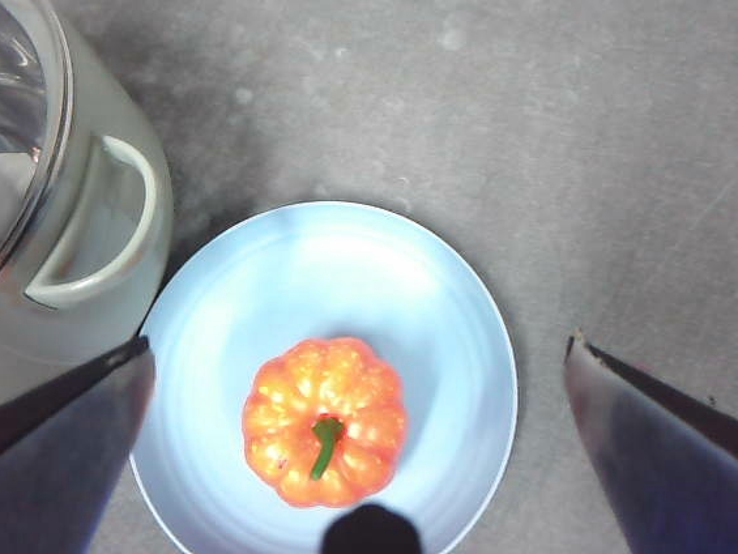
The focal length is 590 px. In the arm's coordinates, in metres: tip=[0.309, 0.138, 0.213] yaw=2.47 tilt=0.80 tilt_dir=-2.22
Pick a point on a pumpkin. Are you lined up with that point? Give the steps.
Pumpkin: pixel (325, 420)
Spot straight below the gripper: (366, 430)
Offset right in the picture ≈ -0.018 m
Offset up in the picture ≈ 0.005 m
Picture right, in the arm's axes = (cos(yaw), sin(yaw)) = (cos(2.47), sin(2.47)) = (-0.783, 0.622)
Picture up, in the arm's axes = (-sin(yaw), cos(yaw)) = (-0.622, -0.783)
Move = offset right · picture right + offset up · picture up = -0.018 · (-0.783, 0.622) + 0.005 · (-0.622, -0.783) = (0.011, -0.015) m
Goal = tip + move = (0.309, 0.138) + (0.011, -0.015) = (0.320, 0.123) m
Length of the move = √(0.011² + (-0.015)²) = 0.019 m
Lined up (within 0.02 m)? 0.019 < 0.02, so yes
